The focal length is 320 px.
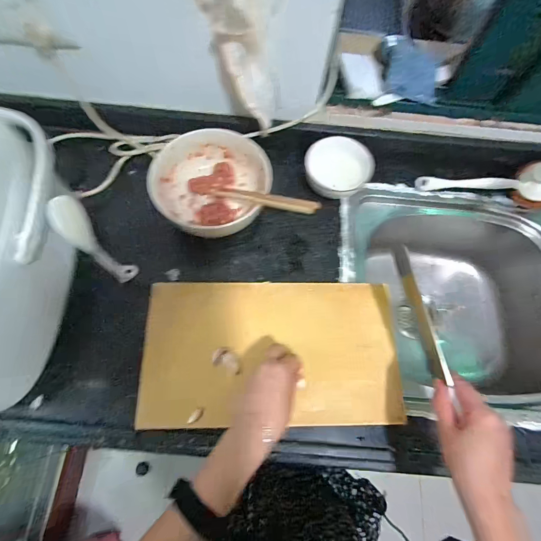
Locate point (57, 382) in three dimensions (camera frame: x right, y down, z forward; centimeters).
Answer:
(-31.3, 16.4, 46.3)

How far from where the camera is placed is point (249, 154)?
53.2 centimetres

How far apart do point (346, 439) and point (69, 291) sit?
0.45 meters

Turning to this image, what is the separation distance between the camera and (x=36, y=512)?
90.8 cm

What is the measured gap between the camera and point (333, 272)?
1.756 feet

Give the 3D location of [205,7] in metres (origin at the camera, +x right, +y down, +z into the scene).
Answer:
(-0.083, -0.338, 0.404)

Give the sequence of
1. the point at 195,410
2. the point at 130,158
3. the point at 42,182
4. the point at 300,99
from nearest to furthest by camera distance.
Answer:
1. the point at 42,182
2. the point at 195,410
3. the point at 300,99
4. the point at 130,158

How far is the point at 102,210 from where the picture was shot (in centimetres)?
53.1

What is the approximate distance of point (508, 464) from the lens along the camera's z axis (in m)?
0.32

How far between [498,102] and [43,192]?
2.501 feet

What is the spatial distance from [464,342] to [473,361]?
4.0cm

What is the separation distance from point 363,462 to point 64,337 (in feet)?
1.53

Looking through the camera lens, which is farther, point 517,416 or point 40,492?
point 40,492

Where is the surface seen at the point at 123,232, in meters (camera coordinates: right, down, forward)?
(-0.244, -0.062, 0.523)

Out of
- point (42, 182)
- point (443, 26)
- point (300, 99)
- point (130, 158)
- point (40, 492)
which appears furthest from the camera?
point (40, 492)

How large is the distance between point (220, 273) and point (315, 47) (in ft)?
1.19

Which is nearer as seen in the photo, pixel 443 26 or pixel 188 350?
pixel 188 350

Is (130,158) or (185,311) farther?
(130,158)

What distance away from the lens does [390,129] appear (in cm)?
55.7

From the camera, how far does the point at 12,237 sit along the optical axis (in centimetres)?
34.8

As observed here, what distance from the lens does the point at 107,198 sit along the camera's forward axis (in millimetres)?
538

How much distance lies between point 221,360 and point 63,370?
23.4 centimetres

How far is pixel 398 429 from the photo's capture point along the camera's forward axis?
0.45 m
